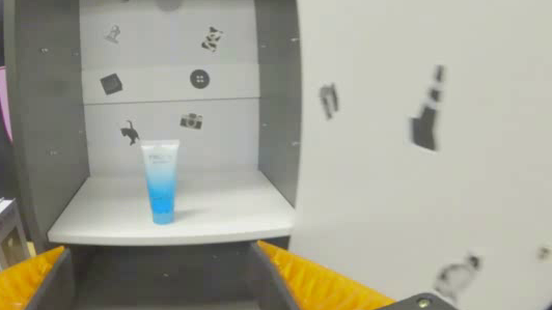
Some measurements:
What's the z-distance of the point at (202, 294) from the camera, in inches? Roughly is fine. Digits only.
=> 21
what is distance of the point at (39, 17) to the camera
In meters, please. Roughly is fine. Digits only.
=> 0.33
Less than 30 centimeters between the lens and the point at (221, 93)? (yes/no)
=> No
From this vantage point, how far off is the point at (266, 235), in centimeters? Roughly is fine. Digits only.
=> 44
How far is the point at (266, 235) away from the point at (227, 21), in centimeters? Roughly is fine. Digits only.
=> 47
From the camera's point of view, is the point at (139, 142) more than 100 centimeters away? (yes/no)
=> No
